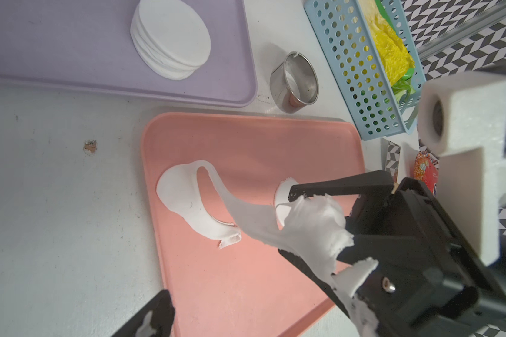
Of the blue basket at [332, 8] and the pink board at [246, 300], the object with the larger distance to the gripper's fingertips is the blue basket.
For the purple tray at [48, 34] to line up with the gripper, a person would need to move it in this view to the right.
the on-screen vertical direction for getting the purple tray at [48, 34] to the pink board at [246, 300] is down
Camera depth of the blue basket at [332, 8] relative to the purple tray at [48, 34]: farther.
